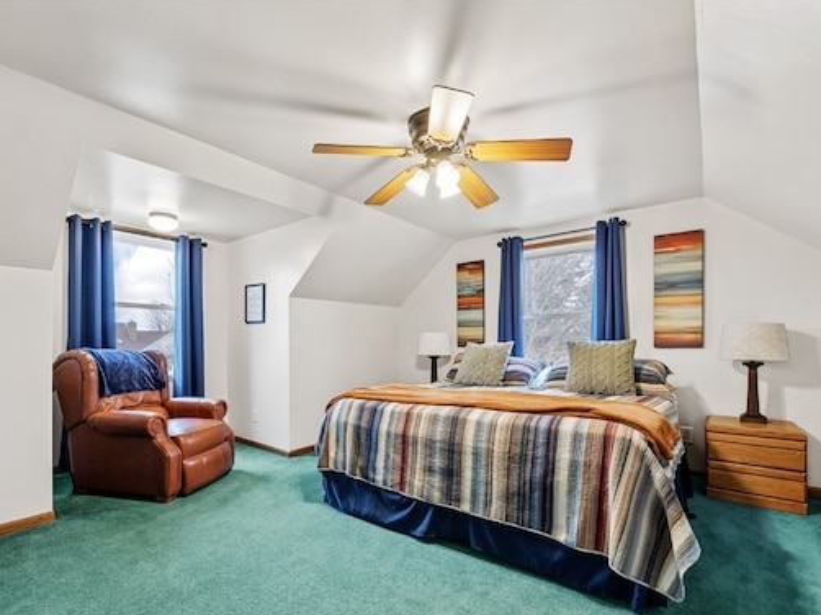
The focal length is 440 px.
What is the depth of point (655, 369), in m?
3.35
